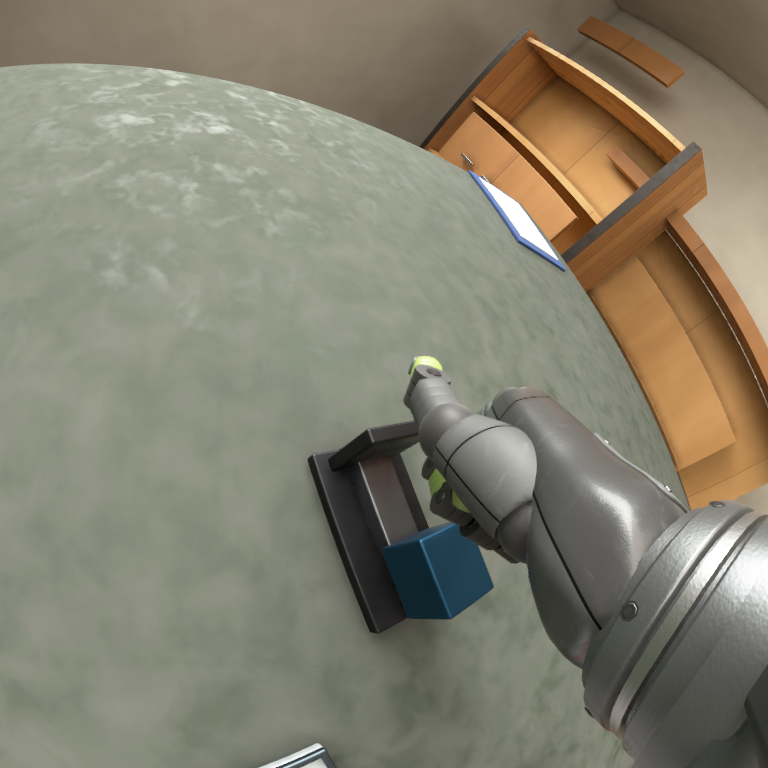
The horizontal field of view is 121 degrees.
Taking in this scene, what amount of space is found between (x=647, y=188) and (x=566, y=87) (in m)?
1.154

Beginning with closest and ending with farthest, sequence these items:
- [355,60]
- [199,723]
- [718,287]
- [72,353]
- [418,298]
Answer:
[199,723], [72,353], [418,298], [718,287], [355,60]

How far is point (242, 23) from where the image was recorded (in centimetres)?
122.6

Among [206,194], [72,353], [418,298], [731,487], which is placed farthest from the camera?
[731,487]

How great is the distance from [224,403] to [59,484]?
134 millimetres

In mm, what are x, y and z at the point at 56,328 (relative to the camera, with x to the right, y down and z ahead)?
(-243, -41, 189)

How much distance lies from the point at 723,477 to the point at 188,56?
12.426 ft

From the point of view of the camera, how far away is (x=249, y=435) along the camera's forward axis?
0.247m

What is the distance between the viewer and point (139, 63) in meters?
1.158

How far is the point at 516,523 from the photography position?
3.39 inches

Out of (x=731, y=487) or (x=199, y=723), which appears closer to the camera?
(x=199, y=723)

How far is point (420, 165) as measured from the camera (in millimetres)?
783

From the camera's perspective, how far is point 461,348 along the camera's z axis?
453mm

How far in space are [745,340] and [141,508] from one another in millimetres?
1936

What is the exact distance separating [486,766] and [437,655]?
143 mm

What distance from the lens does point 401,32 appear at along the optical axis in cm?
158.1

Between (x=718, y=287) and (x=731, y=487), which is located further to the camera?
(x=731, y=487)

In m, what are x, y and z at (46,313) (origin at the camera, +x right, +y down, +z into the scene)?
(-0.256, -0.054, 0.187)

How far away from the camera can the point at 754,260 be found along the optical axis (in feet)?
4.138

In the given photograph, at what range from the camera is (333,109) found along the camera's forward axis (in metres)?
2.042

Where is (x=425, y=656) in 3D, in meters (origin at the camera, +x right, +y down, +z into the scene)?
(0.032, 0.213, 0.227)

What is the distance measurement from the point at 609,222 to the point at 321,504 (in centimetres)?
153.3

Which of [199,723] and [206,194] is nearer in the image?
[199,723]
